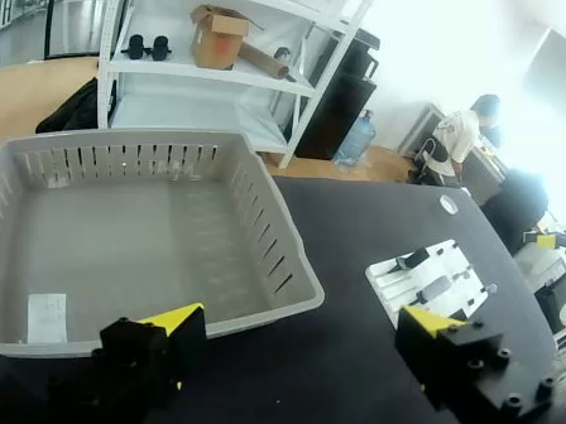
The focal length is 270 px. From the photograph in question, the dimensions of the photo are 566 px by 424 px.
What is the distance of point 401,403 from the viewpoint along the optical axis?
0.759 feet

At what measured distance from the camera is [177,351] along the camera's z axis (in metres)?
0.078

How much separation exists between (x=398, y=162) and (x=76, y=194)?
271.7 cm

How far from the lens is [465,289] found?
1.329 feet

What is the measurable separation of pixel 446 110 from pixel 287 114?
1.846 m

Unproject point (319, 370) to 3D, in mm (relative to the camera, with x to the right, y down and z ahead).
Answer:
(35, 165, 240)

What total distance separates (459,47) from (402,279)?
2559 millimetres

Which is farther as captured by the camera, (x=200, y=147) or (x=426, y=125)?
(x=426, y=125)

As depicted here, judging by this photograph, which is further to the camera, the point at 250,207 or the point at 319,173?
the point at 319,173

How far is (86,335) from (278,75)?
4.389 feet

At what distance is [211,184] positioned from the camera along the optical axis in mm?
363

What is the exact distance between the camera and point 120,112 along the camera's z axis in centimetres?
131.1

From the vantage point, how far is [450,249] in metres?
0.477

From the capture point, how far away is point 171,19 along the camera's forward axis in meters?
1.129

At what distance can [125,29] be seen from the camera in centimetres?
101.3

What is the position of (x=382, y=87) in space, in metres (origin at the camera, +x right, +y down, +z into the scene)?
(0.836, -1.072, 1.990)

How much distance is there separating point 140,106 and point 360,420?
5.862 ft

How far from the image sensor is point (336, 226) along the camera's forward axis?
402 mm

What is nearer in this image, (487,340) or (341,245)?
(487,340)

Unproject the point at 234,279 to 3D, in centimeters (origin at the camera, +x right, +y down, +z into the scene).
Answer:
(-5.4, 7.4, 28.4)

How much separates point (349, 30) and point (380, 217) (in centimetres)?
111.2

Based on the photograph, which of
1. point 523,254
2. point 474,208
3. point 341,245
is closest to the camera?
point 341,245

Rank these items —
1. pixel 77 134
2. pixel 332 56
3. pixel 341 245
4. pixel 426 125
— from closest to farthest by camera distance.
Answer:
pixel 77 134 < pixel 341 245 < pixel 332 56 < pixel 426 125
